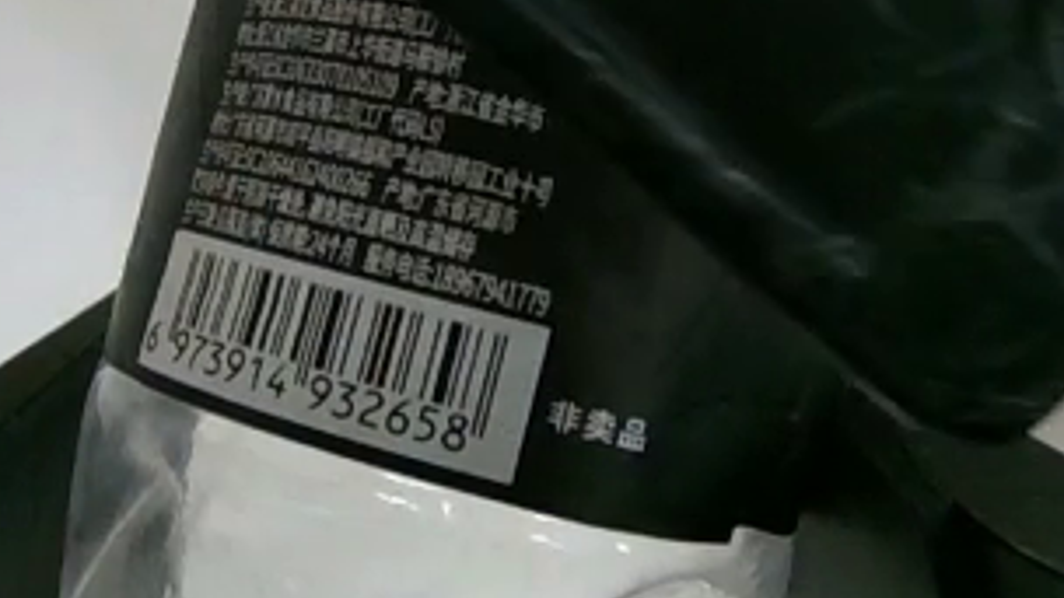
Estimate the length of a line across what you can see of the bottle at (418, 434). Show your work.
Real size ~ 5.0 cm
Edge pixels: (111, 352), (787, 534)
Size in the image = sqrt((787 - 111)**2 + (534 - 352)**2) = 700 px
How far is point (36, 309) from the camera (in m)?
0.514
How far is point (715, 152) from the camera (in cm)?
6.7
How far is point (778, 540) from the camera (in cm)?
9.7
